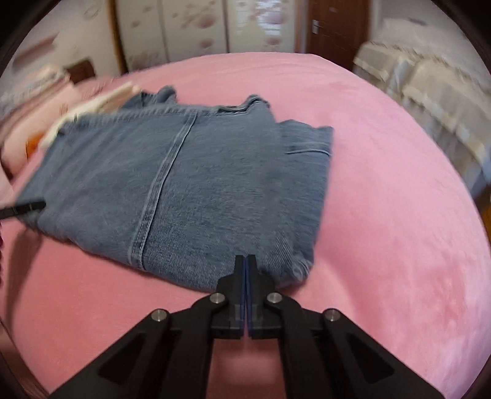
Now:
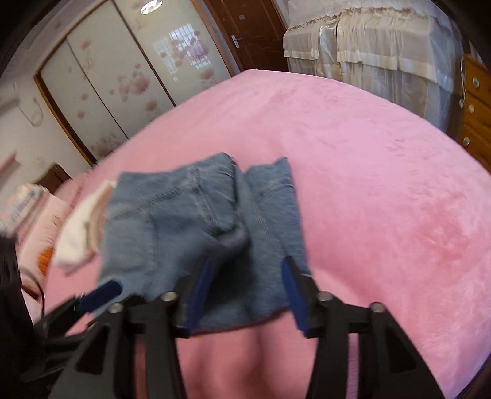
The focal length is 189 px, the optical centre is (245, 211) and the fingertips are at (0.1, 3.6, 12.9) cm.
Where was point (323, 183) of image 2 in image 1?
[362, 173]
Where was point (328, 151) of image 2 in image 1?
[375, 150]
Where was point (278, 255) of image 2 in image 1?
[285, 219]
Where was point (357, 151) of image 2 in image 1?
[402, 166]
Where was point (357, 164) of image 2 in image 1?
[399, 177]
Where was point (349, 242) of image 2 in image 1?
[369, 245]
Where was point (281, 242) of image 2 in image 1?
[295, 207]
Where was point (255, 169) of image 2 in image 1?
[296, 124]
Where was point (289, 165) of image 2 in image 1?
[332, 139]
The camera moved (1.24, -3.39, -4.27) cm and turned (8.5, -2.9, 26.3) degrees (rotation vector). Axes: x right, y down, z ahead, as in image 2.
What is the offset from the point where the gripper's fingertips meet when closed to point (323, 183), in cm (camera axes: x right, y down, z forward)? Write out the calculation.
In image 1: (362, 173)
Lens distortion: too large to triangulate
Depth: about 21.6 cm
Right of the camera: about 9.6 cm
Down from the camera: about -3.5 cm
Offset = (right, down, depth) - fingertips = (9.6, -3.5, 21.6) - (0.1, 3.6, 12.9) = (9.5, -7.1, 8.7) cm
Between the fingers? no
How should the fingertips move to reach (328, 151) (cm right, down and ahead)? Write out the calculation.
In image 1: (375, 150)
Lens distortion: too large to triangulate
Depth: about 24.5 cm
Right of the camera: about 12.0 cm
Down from the camera: about -8.6 cm
Offset = (right, down, depth) - fingertips = (12.0, -8.6, 24.5) - (0.1, 3.6, 12.9) = (11.9, -12.2, 11.6) cm
Between the fingers? no
